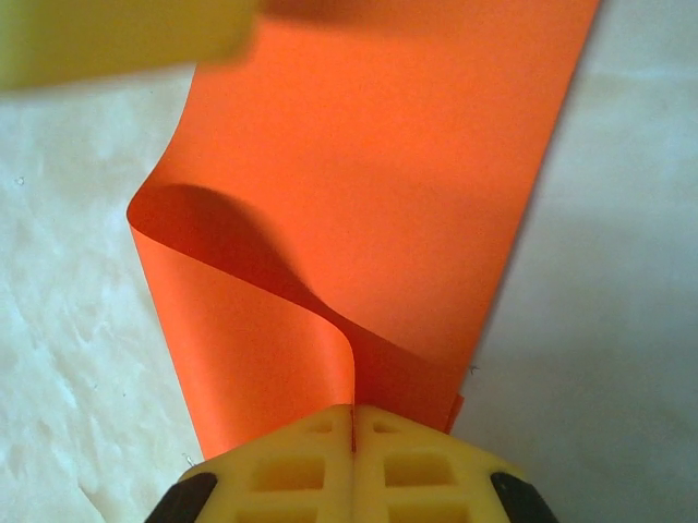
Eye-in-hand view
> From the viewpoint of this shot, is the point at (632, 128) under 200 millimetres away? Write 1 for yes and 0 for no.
1
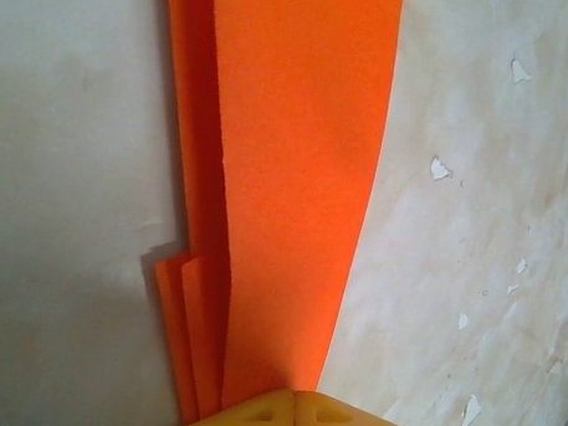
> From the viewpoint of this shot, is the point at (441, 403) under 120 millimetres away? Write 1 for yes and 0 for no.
0
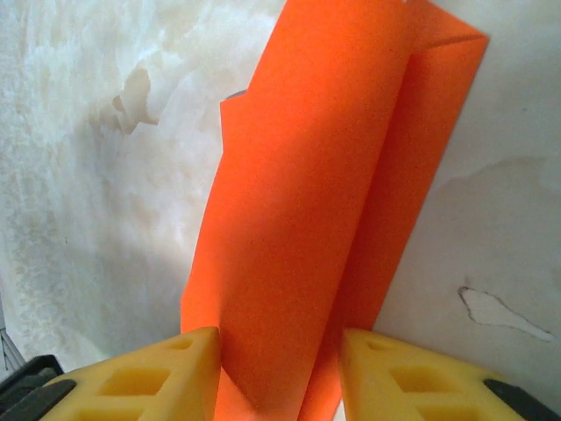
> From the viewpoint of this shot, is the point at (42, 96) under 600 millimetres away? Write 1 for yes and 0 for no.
1
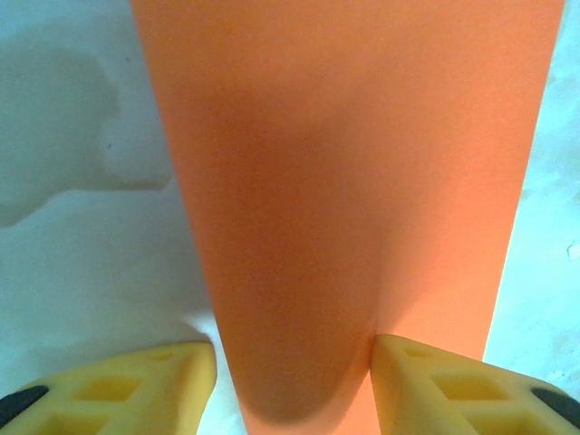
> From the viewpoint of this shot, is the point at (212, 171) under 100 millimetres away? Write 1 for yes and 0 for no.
1
